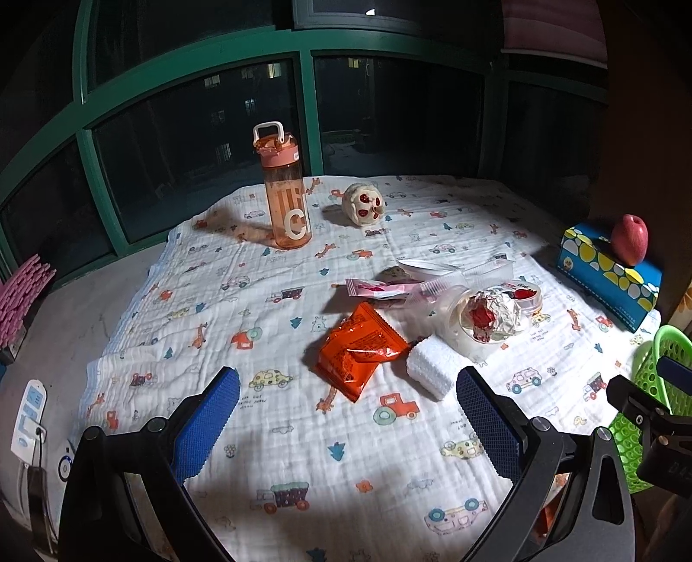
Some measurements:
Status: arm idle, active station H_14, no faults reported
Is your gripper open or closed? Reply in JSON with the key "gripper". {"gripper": "open"}
The white foam block at <430, 372> vs the small skull-like toy at <363, 205>, which is nearer the lens? Comparing the white foam block at <430, 372> with the small skull-like toy at <363, 205>, the nearer to the camera is the white foam block.
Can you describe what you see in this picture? A table by dark green-framed windows is covered with a printed white cloth holding a bottle, a round pale object with red spots, an orange-red packet, a white block and some wrappers, with a reddish fruit on a blue and yellow box to the right.
Estimate depth: the orange snack packet at <361, 346>. Measure in m. The distance between the lens and the orange snack packet at <361, 346> is 0.277 m.
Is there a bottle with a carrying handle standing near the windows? Yes, there is.
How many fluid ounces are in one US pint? 16 fluid ounces
Find the depth of the pink wrapper at <381, 288>. Measure in m. From where the picture was taken, the pink wrapper at <381, 288> is about 0.325 m away.
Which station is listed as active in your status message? H_14
